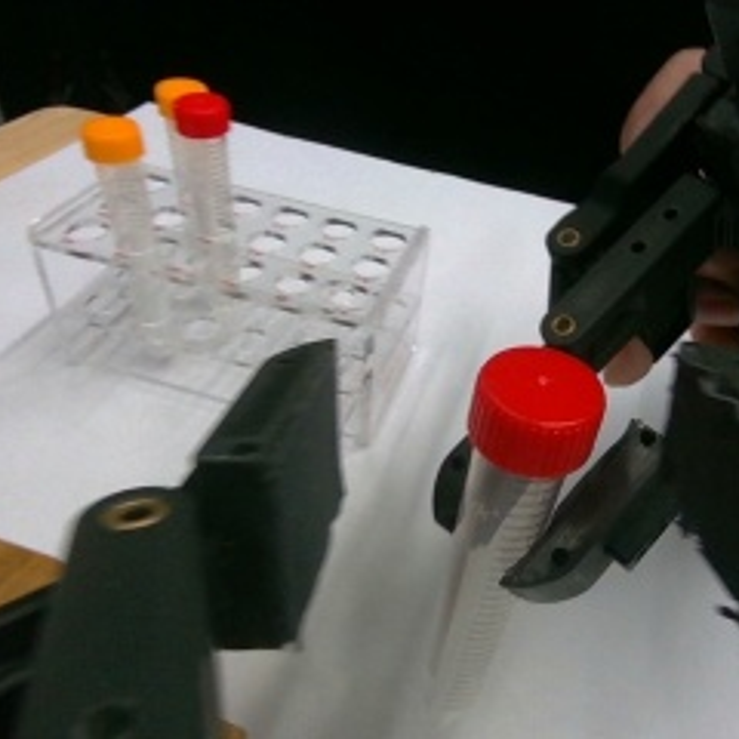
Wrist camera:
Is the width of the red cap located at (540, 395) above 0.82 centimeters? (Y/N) Y
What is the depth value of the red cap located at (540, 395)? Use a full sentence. The camera sees the red cap located at (540, 395) at a depth of 0.109 meters.
